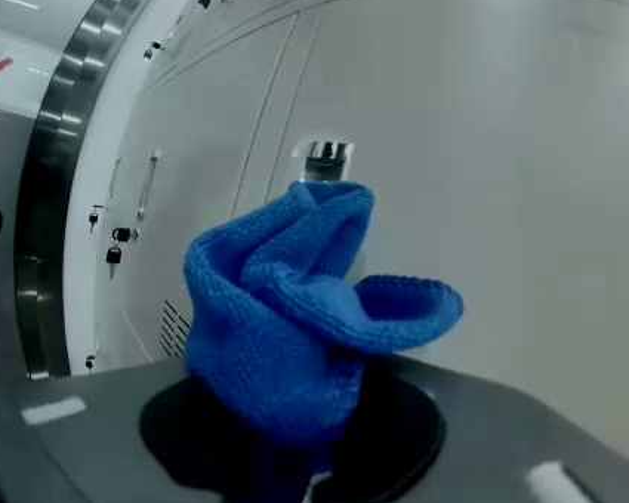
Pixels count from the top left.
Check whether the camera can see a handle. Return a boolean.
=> true
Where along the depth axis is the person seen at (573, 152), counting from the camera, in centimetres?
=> I can't answer that: there isn't a person in the photo.
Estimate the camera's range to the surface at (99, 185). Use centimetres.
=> approximately 43.3 cm
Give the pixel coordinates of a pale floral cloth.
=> I don't see the pale floral cloth anywhere in the frame.
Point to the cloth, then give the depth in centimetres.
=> (295, 309), 5.6 cm
